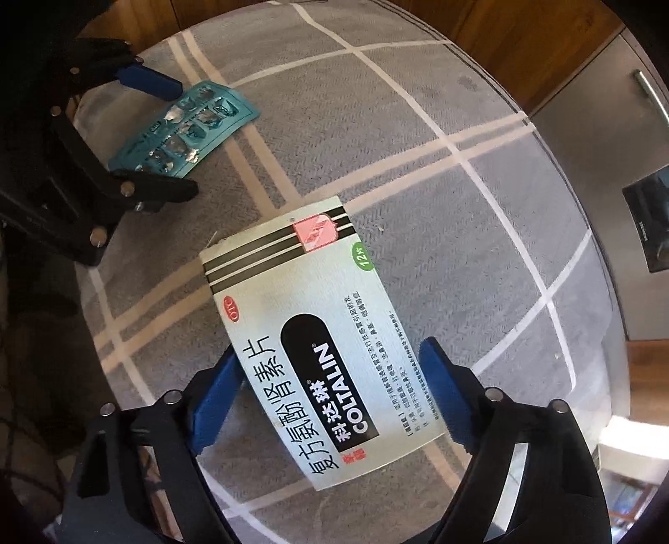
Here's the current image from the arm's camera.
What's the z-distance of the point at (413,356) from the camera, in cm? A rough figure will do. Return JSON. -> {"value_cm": 10}
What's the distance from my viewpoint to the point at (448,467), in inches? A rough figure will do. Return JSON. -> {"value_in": 4}
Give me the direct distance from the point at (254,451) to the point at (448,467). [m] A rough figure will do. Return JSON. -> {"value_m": 0.11}
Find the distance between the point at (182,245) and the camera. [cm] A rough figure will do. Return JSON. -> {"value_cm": 12}
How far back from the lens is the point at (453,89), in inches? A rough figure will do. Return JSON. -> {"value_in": 6}
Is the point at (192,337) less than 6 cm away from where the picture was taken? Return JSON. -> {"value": false}
